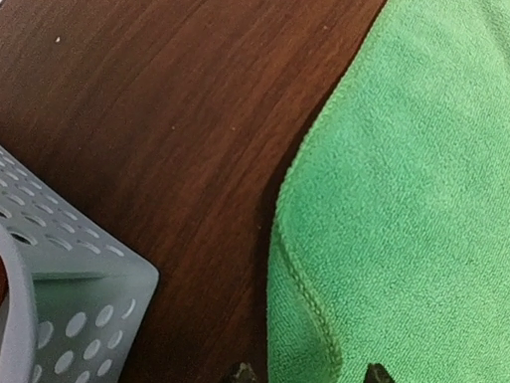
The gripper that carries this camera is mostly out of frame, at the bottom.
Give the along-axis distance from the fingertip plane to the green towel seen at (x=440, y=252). approximately 1.8 inches
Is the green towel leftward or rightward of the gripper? right
